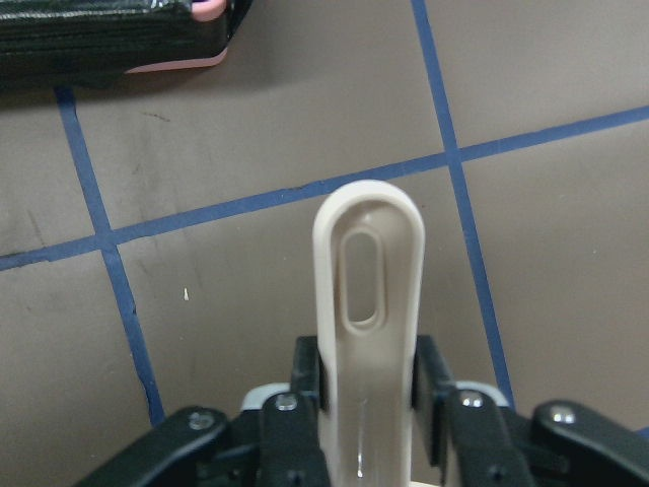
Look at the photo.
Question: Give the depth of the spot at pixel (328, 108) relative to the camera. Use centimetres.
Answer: 32.0 cm

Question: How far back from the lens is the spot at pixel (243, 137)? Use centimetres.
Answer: 31.4 cm

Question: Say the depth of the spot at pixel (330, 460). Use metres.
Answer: 0.153 m

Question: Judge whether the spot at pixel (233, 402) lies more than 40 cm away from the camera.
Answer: nope

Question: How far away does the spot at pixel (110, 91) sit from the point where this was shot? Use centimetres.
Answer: 30.3 cm

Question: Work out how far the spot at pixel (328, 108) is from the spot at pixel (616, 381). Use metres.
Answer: 0.292 m

